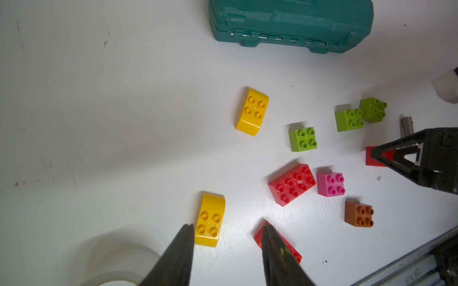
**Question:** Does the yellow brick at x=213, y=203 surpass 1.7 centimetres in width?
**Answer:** Yes.

